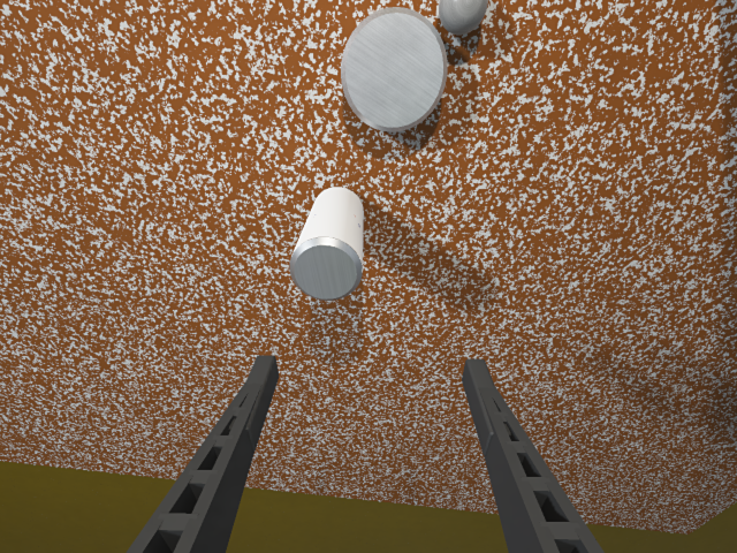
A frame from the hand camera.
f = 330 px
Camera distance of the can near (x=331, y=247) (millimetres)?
about 230 mm
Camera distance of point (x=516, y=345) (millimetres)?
about 453 mm
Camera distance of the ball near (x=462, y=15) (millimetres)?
about 245 mm
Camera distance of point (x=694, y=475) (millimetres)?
about 616 mm
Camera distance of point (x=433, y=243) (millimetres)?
about 376 mm
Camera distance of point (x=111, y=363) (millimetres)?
about 466 mm
